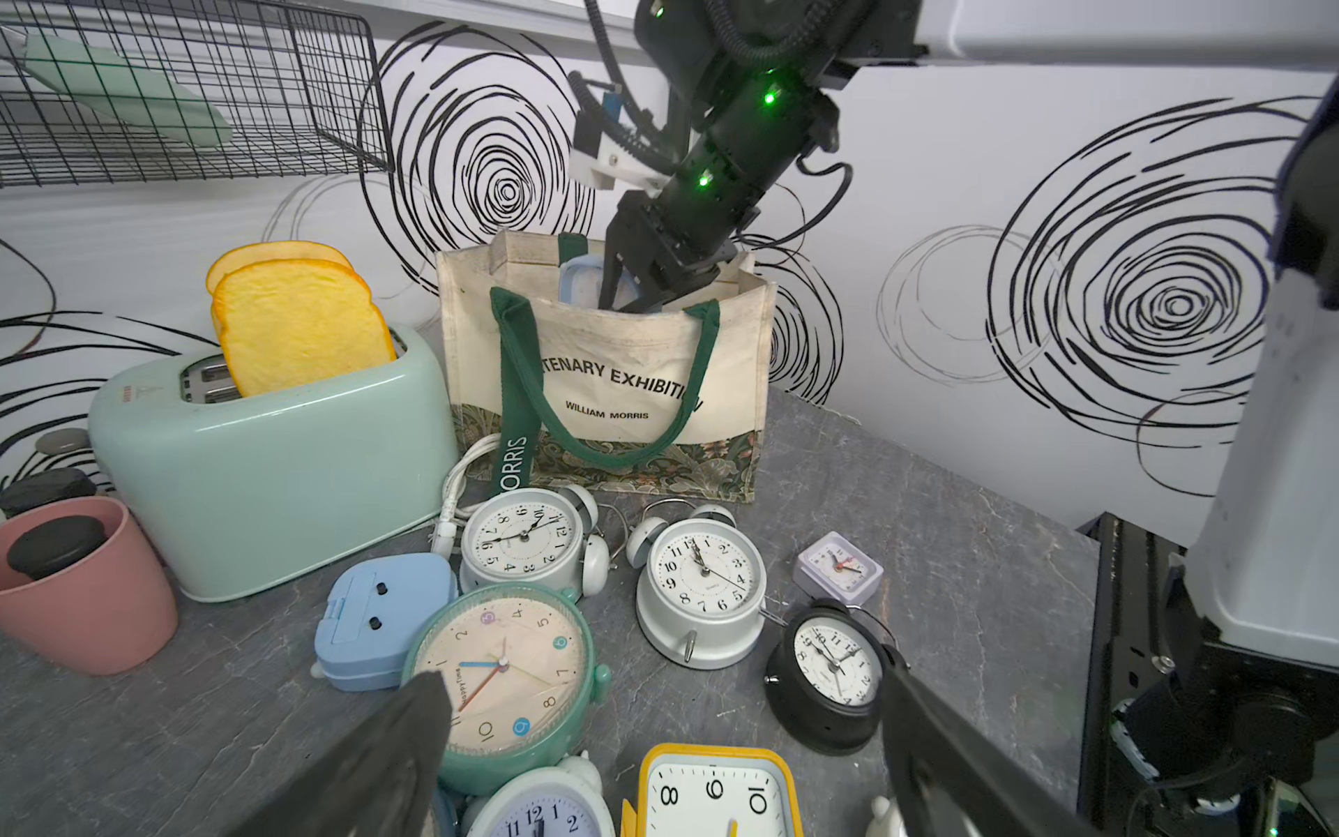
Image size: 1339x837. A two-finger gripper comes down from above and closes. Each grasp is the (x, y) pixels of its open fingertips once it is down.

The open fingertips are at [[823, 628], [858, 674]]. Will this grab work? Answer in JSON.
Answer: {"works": false, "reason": "too_narrow"}

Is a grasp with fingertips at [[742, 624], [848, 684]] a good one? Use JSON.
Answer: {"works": false, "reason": "blocked"}

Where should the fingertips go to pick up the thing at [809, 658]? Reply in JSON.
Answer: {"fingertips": [[769, 637], [874, 716]]}

